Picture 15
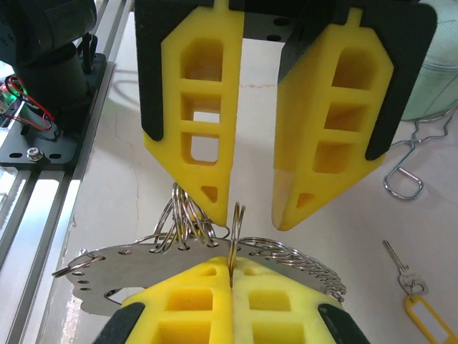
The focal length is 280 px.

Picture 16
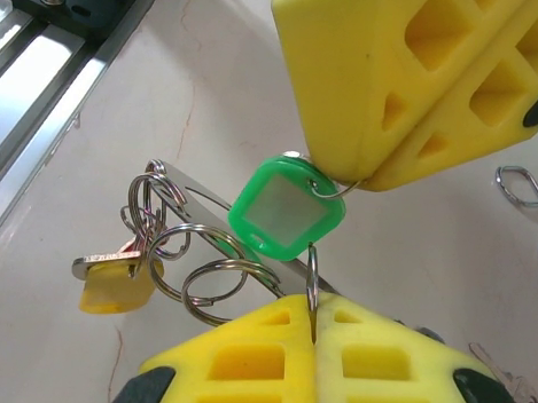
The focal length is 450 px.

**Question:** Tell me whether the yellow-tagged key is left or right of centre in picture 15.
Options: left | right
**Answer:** right

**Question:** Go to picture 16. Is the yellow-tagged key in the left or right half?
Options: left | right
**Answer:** left

